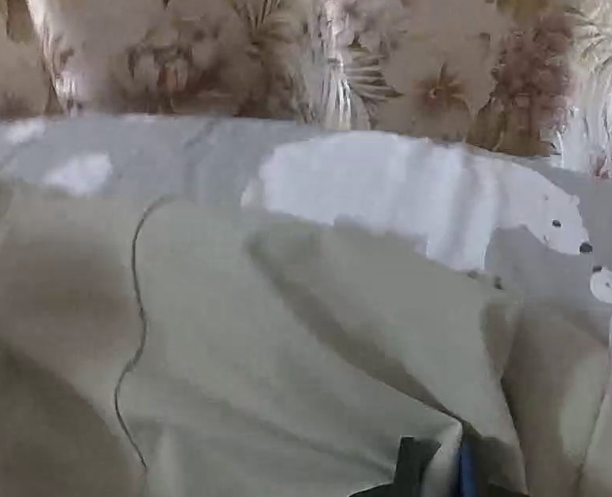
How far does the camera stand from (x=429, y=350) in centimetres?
13.2

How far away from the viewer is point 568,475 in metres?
0.11

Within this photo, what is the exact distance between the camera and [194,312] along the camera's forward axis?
0.519 feet

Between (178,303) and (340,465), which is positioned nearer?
(340,465)

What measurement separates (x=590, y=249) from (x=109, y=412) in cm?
20.9

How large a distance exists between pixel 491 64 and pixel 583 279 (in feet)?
0.69

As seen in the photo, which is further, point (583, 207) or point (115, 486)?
point (583, 207)

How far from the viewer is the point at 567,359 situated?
0.14 meters

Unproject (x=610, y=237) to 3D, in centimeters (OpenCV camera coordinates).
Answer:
(14.0, -0.9, 19.8)

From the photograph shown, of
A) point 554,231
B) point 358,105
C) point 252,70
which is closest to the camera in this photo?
point 554,231

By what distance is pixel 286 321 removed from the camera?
0.474ft

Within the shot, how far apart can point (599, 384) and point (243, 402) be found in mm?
111

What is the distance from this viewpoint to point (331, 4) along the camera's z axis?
30.6 cm

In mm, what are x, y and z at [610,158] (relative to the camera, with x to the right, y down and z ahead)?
(219, -76, 311)

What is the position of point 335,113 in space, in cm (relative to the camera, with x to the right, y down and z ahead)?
(1.9, -10.8, 38.1)

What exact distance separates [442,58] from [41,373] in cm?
30.1

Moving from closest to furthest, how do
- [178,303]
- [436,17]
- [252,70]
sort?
[178,303] < [436,17] < [252,70]

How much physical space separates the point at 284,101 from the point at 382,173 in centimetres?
23.9

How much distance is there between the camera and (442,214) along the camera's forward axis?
22.3 centimetres

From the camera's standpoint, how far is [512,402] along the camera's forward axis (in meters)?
0.13

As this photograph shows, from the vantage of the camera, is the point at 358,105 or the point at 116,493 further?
the point at 358,105

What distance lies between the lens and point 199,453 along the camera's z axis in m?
0.14

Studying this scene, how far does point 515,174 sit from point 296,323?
0.16 metres
